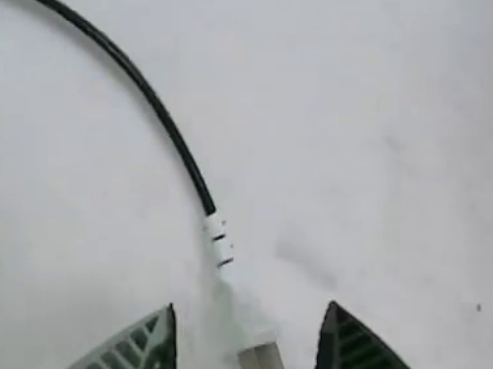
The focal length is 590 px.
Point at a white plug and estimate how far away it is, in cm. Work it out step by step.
Position in the image: (248, 329)
Endpoints: (217, 323), (258, 305)
Size in the image = sqrt((258 - 217)^2 + (323 - 305)^2) = 45 px
Physical size: about 1.3 cm
Distance = focal length * physical size / size in the image = 590 * 1.3 / 45 = 17.0 cm
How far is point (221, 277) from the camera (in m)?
0.173
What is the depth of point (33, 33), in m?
0.180
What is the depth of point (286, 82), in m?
0.166
